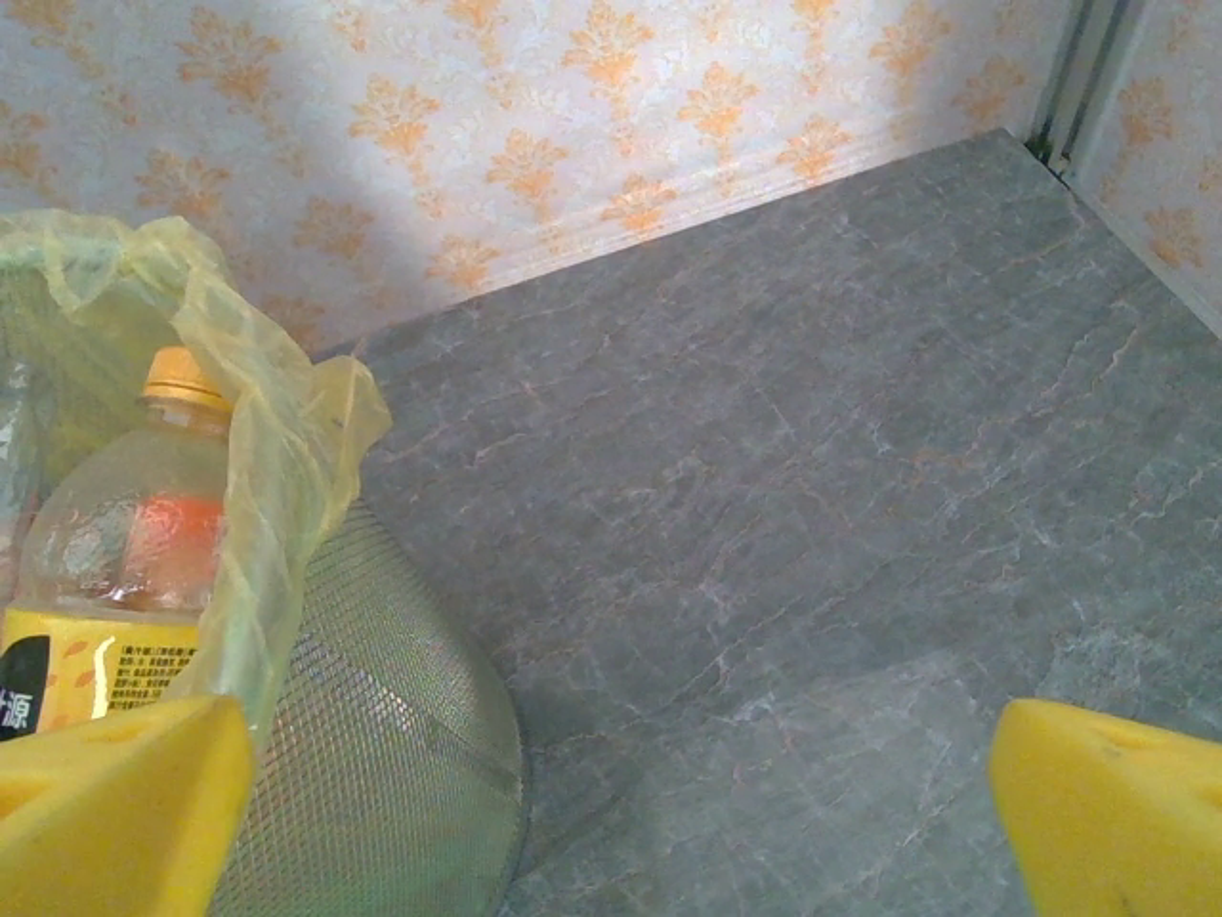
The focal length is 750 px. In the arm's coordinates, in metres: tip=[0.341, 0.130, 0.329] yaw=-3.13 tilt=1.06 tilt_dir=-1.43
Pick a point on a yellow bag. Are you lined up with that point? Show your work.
Yellow bag: at (100, 291)
Spot straight below the gripper: (763, 889)
Offset right in the image ≈ -0.166 m
Offset up in the image ≈ 0.141 m
Image right, in the arm's axes = (cos(yaw), sin(yaw)) = (cos(-3.13), sin(-3.13)) = (-1.000, -0.012)
Image up, in the arm's axes = (-sin(yaw), cos(yaw)) = (0.012, -1.000)
Move = offset right * image right + offset up * image up = -0.166 * (-1.000, -0.012) + 0.141 * (0.012, -1.000) = (0.168, -0.139) m
Target = tip + move = (0.341, 0.130) + (0.168, -0.139) = (0.509, -0.009) m
Length of the move = sqrt(0.168^2 + (-0.139)^2) = 0.218 m
Lined up (within 0.02 m)? 0.218 >= 0.02, so no
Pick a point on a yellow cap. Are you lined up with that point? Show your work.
Yellow cap: at (176, 377)
Spot straight below the gripper: (763, 889)
Offset right in the image ≈ -0.149 m
Offset up in the image ≈ 0.121 m
Image right, in the arm's axes = (cos(yaw), sin(yaw)) = (cos(-3.13), sin(-3.13)) = (-1.000, -0.012)
Image up, in the arm's axes = (-sin(yaw), cos(yaw)) = (0.012, -1.000)
Move = offset right * image right + offset up * image up = -0.149 * (-1.000, -0.012) + 0.121 * (0.012, -1.000) = (0.150, -0.119) m
Target = tip + move = (0.341, 0.130) + (0.150, -0.119) = (0.491, 0.011) m
Length of the move = sqrt(0.150^2 + (-0.119)^2) = 0.191 m
Lined up (within 0.02 m)? 0.191 >= 0.02, so no
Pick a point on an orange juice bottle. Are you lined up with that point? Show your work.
Orange juice bottle: at (117, 574)
Spot straight below the gripper: (763, 889)
Offset right in the image ≈ -0.152 m
Offset up in the image ≈ 0.061 m
Image right, in the arm's axes = (cos(yaw), sin(yaw)) = (cos(-3.13), sin(-3.13)) = (-1.000, -0.012)
Image up, in the arm's axes = (-sin(yaw), cos(yaw)) = (0.012, -1.000)
Move = offset right * image right + offset up * image up = -0.152 * (-1.000, -0.012) + 0.061 * (0.012, -1.000) = (0.153, -0.059) m
Target = tip + move = (0.341, 0.130) + (0.153, -0.059) = (0.494, 0.071) m
Length of the move = sqrt(0.153^2 + (-0.059)^2) = 0.164 m
Lined up (within 0.02 m)? 0.164 >= 0.02, so no
